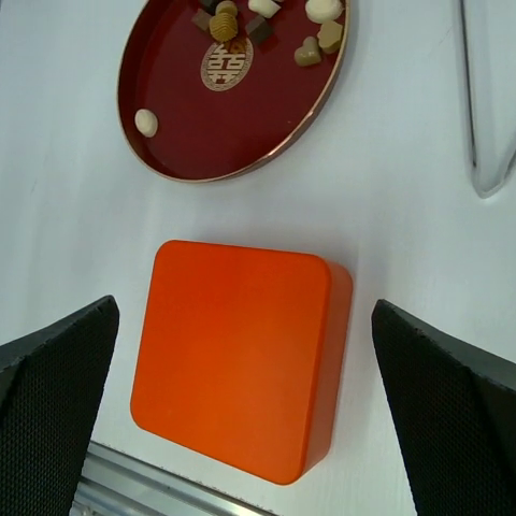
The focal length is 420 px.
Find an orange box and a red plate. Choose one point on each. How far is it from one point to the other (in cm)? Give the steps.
Orange box: pixel (245, 330), depth ≈ 35.3 cm
Red plate: pixel (217, 134), depth ≈ 47.5 cm
Offset in the image plane ≈ 20.2 cm
Depth offset = 47.5 - 35.3 = 12.2 cm
Distance = √(offset in the image plane² + depth offset²) = √(20.2² + 12.2²) = 23.6 cm
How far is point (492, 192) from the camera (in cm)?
33.4
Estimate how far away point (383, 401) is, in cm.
35.4
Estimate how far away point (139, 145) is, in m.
0.519
